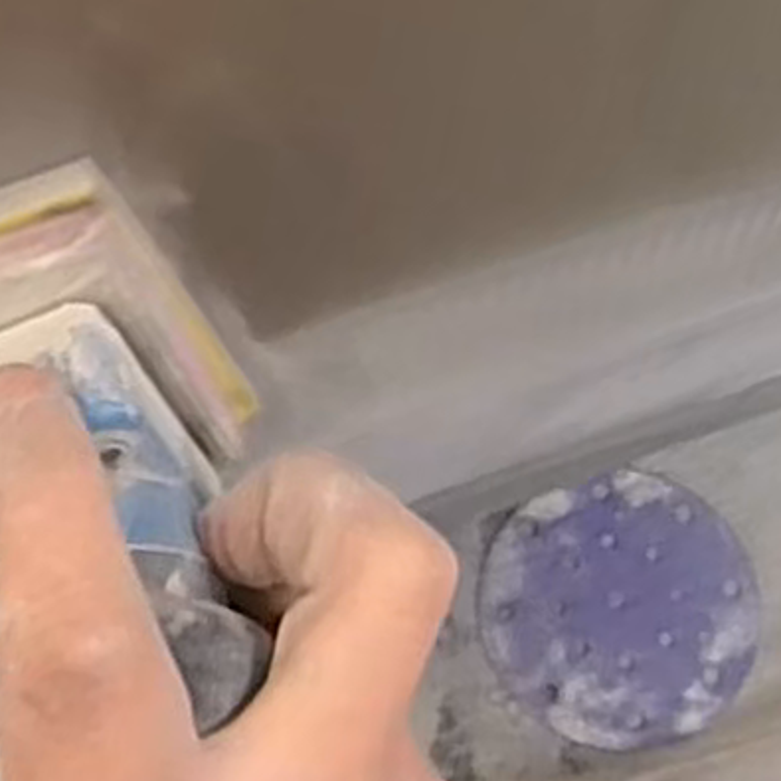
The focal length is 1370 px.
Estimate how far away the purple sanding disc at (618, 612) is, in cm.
72.6
